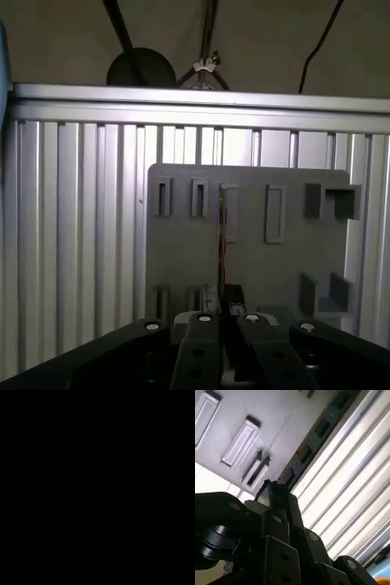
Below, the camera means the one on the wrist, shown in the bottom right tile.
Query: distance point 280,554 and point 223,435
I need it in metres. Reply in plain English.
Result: They're about 0.236 m apart.
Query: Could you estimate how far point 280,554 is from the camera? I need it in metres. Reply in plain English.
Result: Its depth is about 0.090 m.
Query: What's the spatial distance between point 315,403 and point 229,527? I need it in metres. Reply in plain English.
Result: Around 0.225 m.
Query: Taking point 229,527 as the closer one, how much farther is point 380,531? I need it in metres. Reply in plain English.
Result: 0.273 m behind.
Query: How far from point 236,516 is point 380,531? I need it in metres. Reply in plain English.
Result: About 0.304 m, straight-line.
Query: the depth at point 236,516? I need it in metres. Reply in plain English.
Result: Estimated at 0.103 m.
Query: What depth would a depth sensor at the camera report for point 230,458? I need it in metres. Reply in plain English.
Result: Depth: 0.307 m.
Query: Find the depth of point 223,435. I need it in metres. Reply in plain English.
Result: Approximately 0.302 m.
